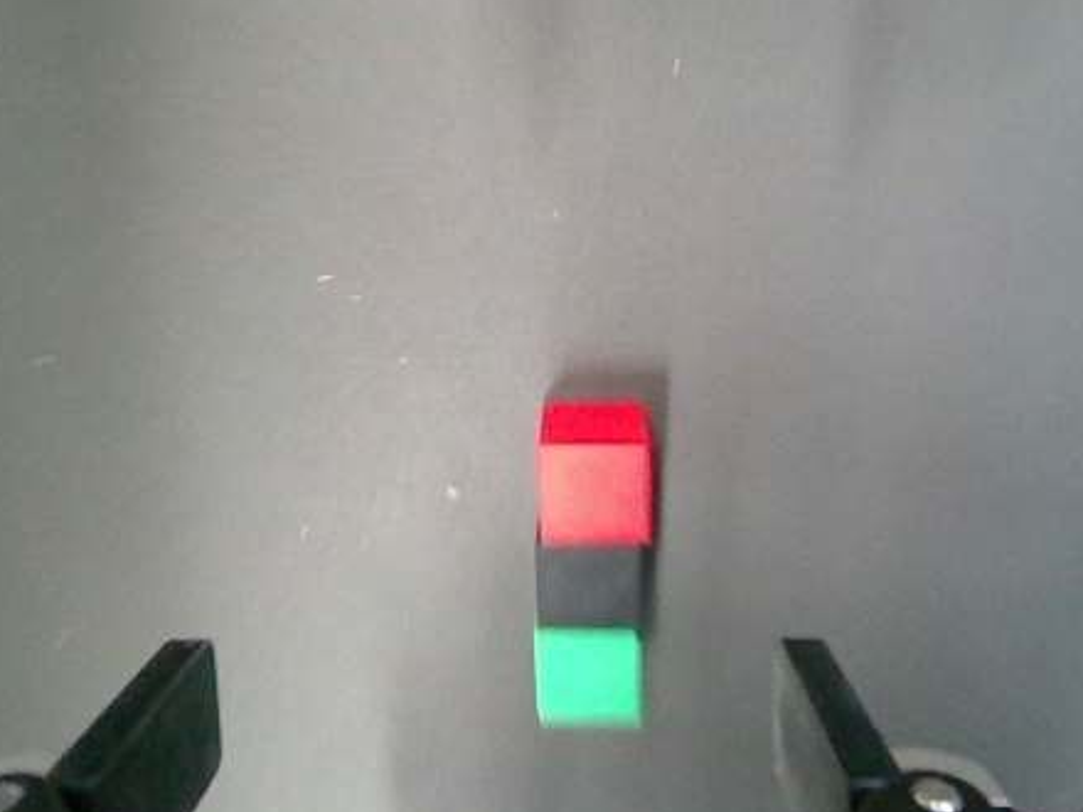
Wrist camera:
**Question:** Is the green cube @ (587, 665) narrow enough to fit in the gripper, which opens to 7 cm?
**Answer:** yes

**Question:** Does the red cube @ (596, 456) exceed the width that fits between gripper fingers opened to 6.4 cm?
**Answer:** no

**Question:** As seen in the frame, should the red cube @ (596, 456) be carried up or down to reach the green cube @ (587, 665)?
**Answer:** down

